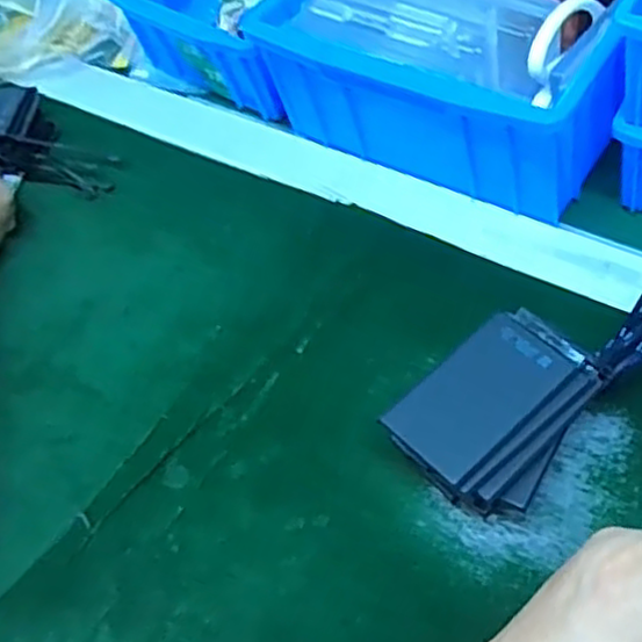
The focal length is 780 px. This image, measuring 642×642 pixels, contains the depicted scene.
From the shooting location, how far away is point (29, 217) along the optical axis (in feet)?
1.821

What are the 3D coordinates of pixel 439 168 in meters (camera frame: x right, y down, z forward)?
(0.072, -0.088, 0.467)

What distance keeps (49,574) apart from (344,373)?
164 millimetres

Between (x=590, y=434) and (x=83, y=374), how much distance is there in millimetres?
271

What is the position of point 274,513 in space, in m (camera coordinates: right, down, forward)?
(-0.020, 0.092, 0.379)

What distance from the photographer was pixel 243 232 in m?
0.500

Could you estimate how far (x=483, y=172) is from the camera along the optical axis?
0.443 m

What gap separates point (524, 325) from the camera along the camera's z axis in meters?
0.346

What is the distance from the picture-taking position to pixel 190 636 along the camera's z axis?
35.3 centimetres

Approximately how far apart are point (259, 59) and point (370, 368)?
8.46 inches

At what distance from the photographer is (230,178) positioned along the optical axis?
20.90 inches

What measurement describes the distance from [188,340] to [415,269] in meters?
0.129

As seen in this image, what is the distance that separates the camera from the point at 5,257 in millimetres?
534

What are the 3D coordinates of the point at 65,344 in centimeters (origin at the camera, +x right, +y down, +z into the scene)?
(-13.3, 1.6, 47.5)

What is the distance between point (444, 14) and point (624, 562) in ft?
1.150

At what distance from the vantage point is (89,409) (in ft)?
1.442

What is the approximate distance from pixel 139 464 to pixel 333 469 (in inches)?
3.79

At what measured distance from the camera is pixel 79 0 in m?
0.625
